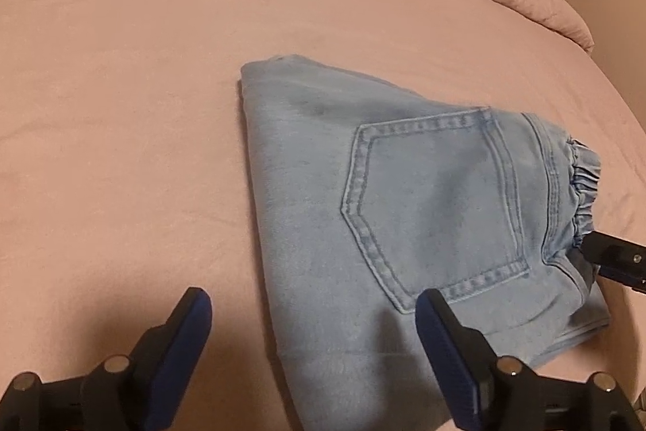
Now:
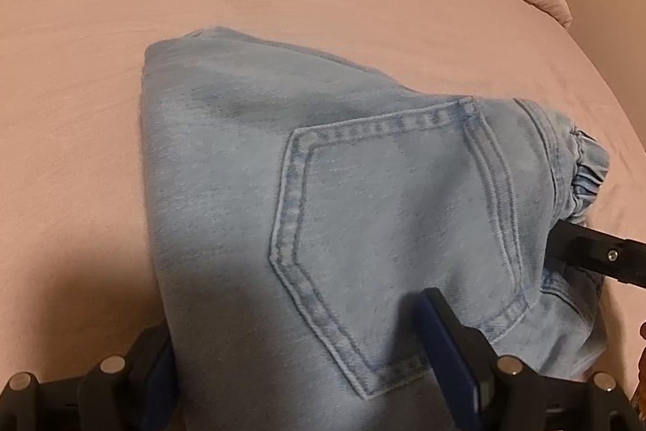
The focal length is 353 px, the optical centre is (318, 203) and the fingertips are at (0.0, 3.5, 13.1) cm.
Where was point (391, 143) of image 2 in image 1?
[429, 137]
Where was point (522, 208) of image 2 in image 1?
[523, 191]
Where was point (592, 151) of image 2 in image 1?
[585, 156]
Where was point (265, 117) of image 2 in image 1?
[339, 116]
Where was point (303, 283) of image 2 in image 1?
[363, 228]
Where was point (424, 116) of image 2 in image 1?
[454, 118]
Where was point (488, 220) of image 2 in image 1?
[498, 196]
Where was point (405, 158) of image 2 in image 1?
[439, 148]
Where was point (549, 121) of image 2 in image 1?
[545, 131]
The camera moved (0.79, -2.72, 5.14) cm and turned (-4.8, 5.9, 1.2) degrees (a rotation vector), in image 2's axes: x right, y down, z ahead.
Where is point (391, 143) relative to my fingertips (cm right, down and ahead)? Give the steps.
Same point in image 1: (429, 137)
Lens distortion: small
With the camera's turn undone = (429, 137) rotated by (4.8, -5.9, -1.2) degrees = (390, 106)
Parallax in y = 106 - 143 = -37 px
Pixels from centre = 106 - 203 = -97 px
Depth = (focal length * move down - pixels from centre * move ahead) / parallax = (353 * (-2.72) - (-97) * 5.14) / (-37) = (-960.16 - (-498.58)) / (-37) = -461.58 / (-37) = 12.5 cm
Right of the camera = (x - centre x) * depth / focal length = (391 - 318) * 12.5 / 353 = 2.6 cm
Down from the camera = (y - centre y) * depth / focal length = (143 - 203) * 12.5 / 353 = -2.1 cm
From the fingertips = (right, down, depth) - fingertips = (2.6, -2.1, 12.5) - (0.0, 3.5, 13.1) = (2.6, -5.6, -0.6) cm
Between the fingers? no
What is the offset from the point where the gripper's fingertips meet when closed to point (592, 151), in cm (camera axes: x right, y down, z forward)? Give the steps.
Same point in image 1: (585, 156)
Lens distortion: significant, but it mostly cancels in the depth
With the camera's turn undone = (585, 156) rotated by (4.8, -5.9, -1.2) degrees = (534, 125)
Parallax in x = 534 - 592 = -58 px
Pixels from centre = 534 - 318 = 216 px
Depth = (focal length * move right - pixels from centre * move ahead) / parallax = (353 * 0.79 - 216 * 5.14) / (-58) = (278.87 - 1110.24) / (-58) = -831.37 / (-58) = 14.3 cm
Right of the camera: about 14.5 cm
Down from the camera: about -2.7 cm
From the fingertips = (right, down, depth) - fingertips = (14.5, -2.7, 14.3) - (0.0, 3.5, 13.1) = (14.5, -6.2, 1.2) cm
Between the fingers? no
